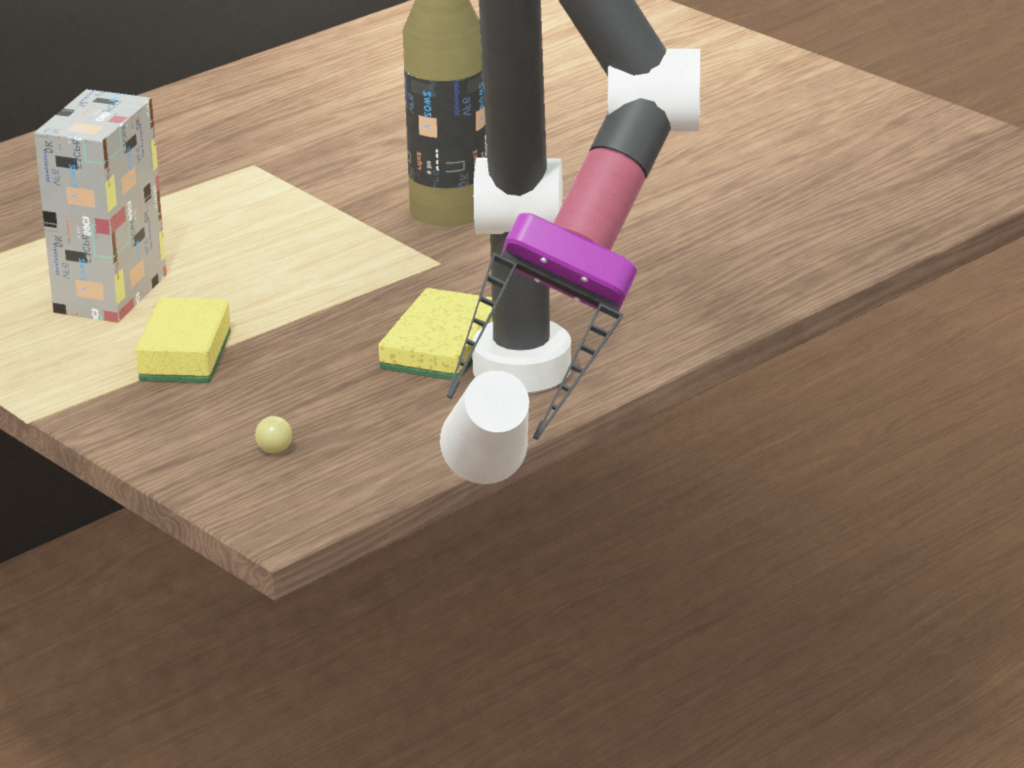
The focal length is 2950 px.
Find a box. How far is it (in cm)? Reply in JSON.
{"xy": [101, 205], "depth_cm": 259.8}
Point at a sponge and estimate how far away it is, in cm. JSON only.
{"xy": [433, 335], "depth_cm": 256.7}
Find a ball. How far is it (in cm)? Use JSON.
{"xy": [273, 434], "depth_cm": 242.5}
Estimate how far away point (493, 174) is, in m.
2.440
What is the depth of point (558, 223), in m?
2.254
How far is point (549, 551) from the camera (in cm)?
344.0
